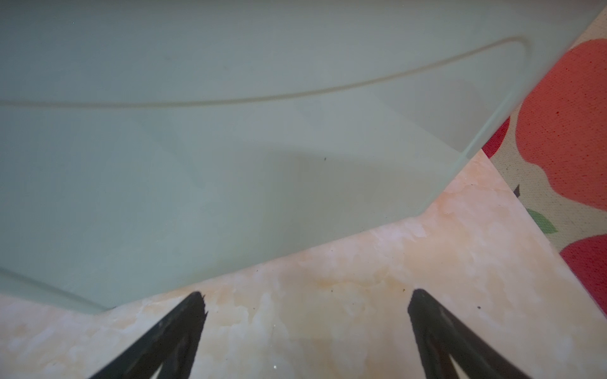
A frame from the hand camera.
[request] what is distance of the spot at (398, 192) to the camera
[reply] About 156 mm
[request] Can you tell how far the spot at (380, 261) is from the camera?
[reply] About 183 mm
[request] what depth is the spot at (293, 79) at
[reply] About 68 mm
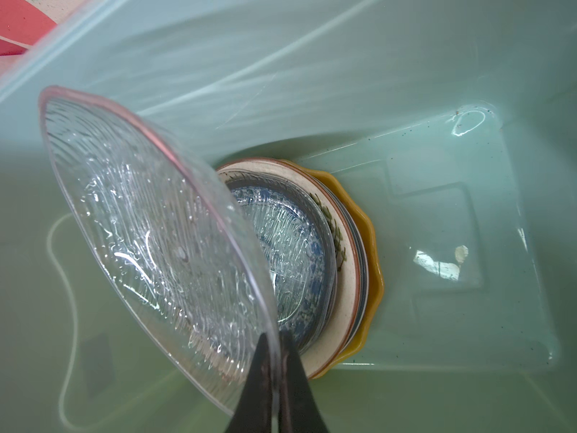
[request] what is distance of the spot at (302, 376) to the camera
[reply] About 71 mm
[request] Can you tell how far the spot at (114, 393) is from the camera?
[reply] About 184 mm
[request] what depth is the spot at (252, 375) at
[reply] About 71 mm
